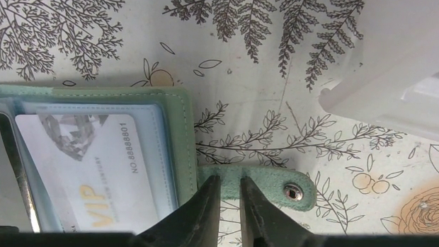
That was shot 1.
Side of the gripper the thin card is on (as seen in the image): left
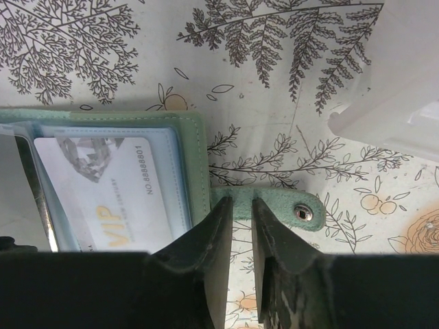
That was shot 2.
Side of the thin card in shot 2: left.
